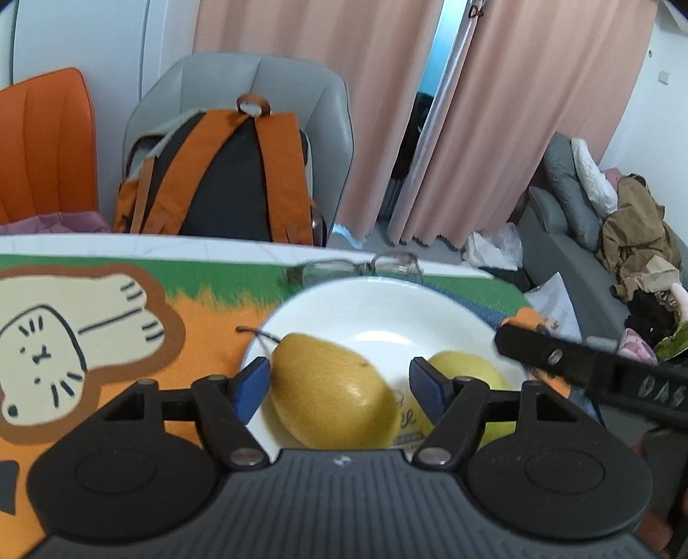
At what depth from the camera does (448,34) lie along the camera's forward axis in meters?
1.056

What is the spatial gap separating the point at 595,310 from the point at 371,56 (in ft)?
4.924

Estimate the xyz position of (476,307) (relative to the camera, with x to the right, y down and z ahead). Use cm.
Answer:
(14.7, 2.3, 32.6)

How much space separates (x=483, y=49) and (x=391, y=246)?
1.145 m

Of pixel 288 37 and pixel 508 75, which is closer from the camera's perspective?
pixel 288 37

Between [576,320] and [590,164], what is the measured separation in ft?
3.225

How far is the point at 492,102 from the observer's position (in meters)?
1.204

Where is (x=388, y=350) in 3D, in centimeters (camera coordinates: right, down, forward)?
(3.7, 4.9, 24.0)

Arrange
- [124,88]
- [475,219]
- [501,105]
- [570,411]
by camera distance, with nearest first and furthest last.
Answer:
[570,411] < [124,88] < [501,105] < [475,219]

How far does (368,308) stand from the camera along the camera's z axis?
24.5 cm

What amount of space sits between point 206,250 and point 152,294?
0.075 meters

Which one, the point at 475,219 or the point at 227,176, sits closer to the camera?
the point at 227,176

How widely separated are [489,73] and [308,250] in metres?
1.397

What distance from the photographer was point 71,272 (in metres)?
0.227

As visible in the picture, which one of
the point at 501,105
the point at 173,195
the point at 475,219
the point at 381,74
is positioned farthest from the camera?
the point at 475,219

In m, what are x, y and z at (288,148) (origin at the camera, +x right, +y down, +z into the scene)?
(-0.087, -0.230, 0.493)

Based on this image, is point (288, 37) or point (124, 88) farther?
point (288, 37)

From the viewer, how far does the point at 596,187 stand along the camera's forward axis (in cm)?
132.6

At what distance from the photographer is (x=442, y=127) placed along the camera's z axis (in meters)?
1.292

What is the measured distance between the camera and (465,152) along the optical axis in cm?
138.7

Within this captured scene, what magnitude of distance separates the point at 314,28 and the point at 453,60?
597 millimetres

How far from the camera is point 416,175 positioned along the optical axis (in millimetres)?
1448

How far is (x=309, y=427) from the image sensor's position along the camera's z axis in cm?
14.0
